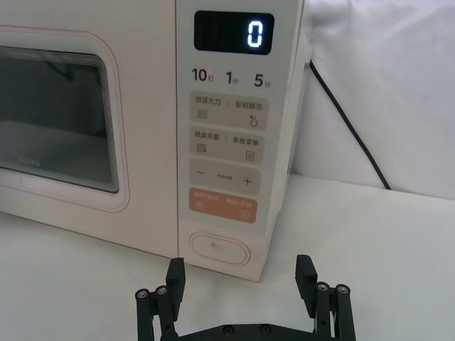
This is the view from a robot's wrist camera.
What is the true 3D distance from the display at (236, 32) to the button at (210, 246)? Reply in plain English.
I get 175 mm.
Give me the depth of the button at (210, 246). Reply in plain English.
Roughly 253 mm.
Report the depth value at the display at (236, 32). Reply in plain English.
It's roughly 177 mm from the lens.
how long is the button at (210, 246) actually, not in the image
Reply in plain English.
Roughly 56 mm at its longest.
